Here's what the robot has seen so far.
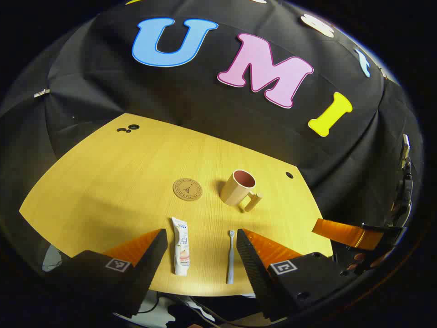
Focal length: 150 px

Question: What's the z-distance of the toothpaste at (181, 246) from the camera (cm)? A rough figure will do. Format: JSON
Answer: {"answer_cm": 24}

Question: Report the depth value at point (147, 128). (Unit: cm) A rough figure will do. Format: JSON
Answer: {"answer_cm": 62}

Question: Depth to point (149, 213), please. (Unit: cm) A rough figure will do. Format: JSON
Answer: {"answer_cm": 31}

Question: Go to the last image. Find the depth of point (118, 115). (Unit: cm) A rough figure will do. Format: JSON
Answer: {"answer_cm": 63}

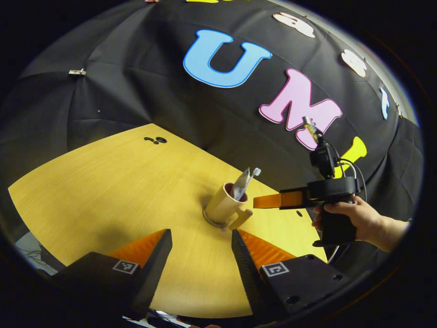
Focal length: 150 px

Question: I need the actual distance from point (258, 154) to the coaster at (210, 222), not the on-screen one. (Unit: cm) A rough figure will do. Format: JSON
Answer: {"answer_cm": 48}

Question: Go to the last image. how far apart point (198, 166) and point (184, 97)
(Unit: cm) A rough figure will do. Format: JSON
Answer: {"answer_cm": 37}

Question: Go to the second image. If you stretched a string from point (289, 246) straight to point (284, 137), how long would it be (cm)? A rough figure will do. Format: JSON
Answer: {"answer_cm": 52}

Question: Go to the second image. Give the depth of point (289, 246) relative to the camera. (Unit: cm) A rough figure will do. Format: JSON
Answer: {"answer_cm": 40}

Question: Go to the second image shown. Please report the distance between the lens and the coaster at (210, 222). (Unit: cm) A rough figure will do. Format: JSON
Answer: {"answer_cm": 35}

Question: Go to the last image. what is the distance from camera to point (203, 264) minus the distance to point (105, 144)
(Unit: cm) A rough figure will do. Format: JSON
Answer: {"answer_cm": -14}

